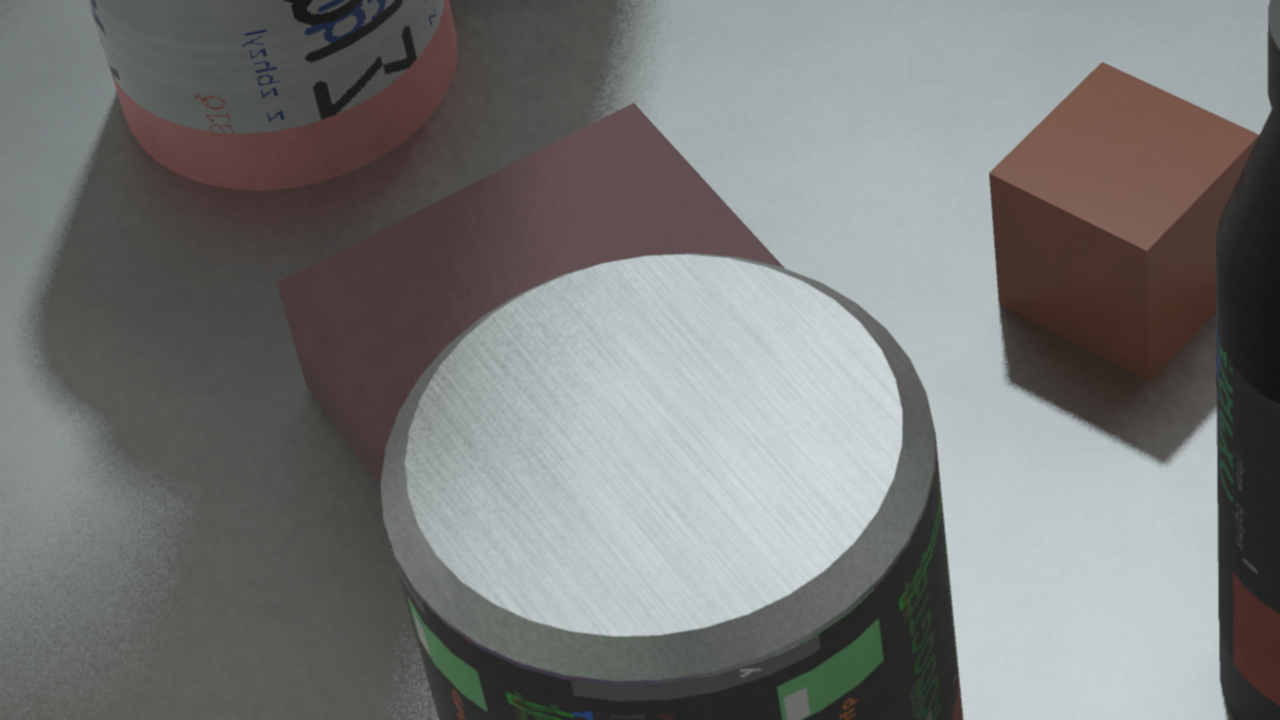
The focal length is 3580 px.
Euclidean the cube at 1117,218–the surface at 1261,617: 0.087m
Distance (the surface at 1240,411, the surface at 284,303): 0.185m
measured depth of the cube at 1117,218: 0.594m
